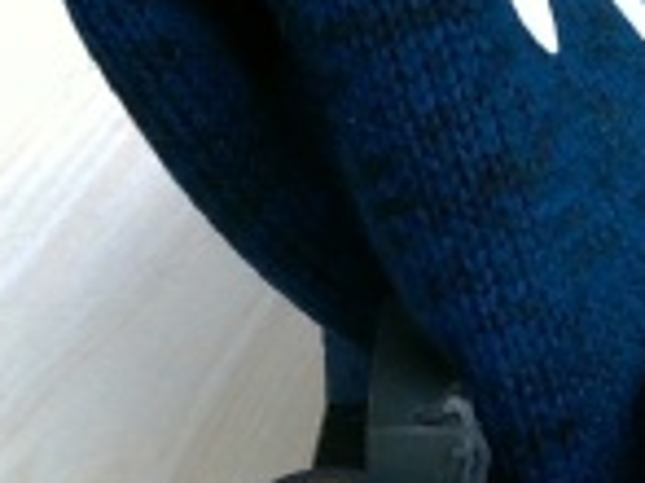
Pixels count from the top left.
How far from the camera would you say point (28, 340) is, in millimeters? Roughly 275 mm.
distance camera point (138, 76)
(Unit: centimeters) Roughly 9 cm.
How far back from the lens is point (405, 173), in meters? About 0.08 m.
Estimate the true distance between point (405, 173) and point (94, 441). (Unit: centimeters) Roughly 21 cm.
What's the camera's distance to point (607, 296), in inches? Point (607, 296) sits about 3 in away.
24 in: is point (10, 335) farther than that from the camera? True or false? false
